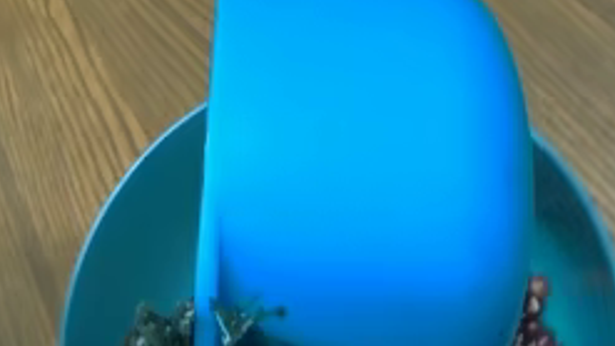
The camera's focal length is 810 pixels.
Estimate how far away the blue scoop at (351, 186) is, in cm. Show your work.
Real span ≈ 4.1 cm
Edge pixels: (205, 176), (531, 200)
Apparent span = √((531 - 205)² + (200 - 176)²) = 327 px
Depth = focal length × real span / apparent span = 810 × 4.1 / 327 = 10.2 cm
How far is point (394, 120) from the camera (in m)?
0.098
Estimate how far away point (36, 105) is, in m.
0.458
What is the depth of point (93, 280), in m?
0.275
